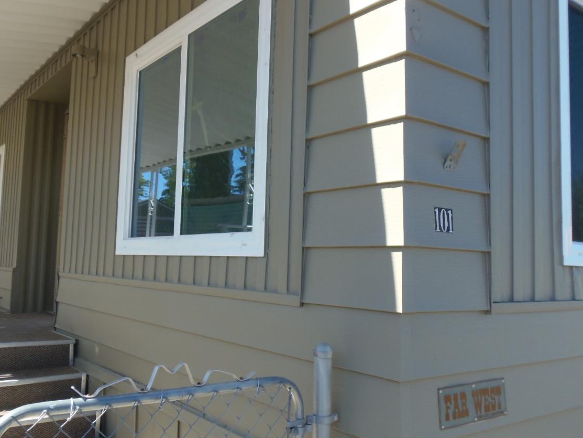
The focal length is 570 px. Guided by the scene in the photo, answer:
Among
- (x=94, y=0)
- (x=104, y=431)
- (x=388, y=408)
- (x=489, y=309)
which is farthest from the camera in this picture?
(x=94, y=0)

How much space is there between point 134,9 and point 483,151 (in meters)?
2.62

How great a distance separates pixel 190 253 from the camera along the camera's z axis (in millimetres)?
2796

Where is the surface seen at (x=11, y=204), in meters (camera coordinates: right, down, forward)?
(-3.08, -0.16, 6.05)

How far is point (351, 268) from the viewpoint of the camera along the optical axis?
192 cm

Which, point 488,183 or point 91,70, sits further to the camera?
point 91,70

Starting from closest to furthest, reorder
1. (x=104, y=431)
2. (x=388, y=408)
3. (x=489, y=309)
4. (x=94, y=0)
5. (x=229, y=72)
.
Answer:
1. (x=388, y=408)
2. (x=489, y=309)
3. (x=229, y=72)
4. (x=104, y=431)
5. (x=94, y=0)

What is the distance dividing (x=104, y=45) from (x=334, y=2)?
2588mm

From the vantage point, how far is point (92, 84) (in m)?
4.26

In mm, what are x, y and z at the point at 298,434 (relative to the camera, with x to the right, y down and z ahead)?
(20, 656, 1735)

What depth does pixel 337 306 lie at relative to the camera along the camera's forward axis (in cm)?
196

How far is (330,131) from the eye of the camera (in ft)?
6.72

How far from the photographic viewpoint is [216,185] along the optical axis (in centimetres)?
275

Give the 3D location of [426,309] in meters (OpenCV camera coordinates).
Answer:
(0.42, 0.28, 1.81)

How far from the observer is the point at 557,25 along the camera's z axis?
2.58 m

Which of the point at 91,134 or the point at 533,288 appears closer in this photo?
the point at 533,288

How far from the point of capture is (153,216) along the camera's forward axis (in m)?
3.29

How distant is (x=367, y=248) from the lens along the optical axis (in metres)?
1.88

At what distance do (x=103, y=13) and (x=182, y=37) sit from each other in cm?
145

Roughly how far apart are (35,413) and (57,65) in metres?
4.53

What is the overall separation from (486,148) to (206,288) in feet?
4.44

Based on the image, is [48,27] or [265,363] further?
[48,27]

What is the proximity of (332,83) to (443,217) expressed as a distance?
62cm
